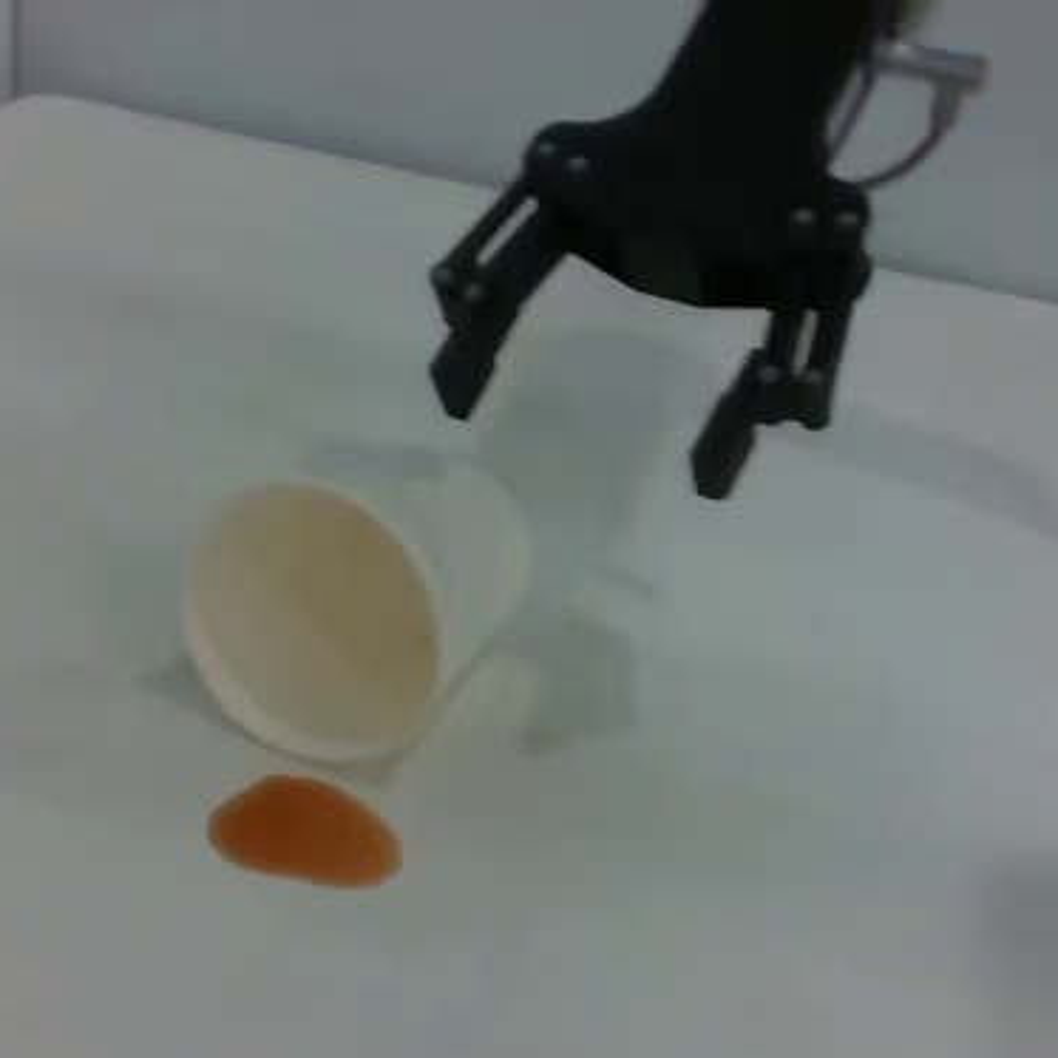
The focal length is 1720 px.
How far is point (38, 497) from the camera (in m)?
0.528
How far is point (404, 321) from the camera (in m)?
0.710
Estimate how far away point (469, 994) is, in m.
0.364
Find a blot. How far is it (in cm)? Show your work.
Position in the image: (304, 832)
Edge pixels: (213, 811), (402, 849)
Span in pixels = √((402 − 213)² + (849 − 811)²) = 193 px
True span ≈ 4.5 cm
Depth = focal length × true span ÷ span in pixels = 1720 × 4.5 ÷ 193 = 40.1 cm
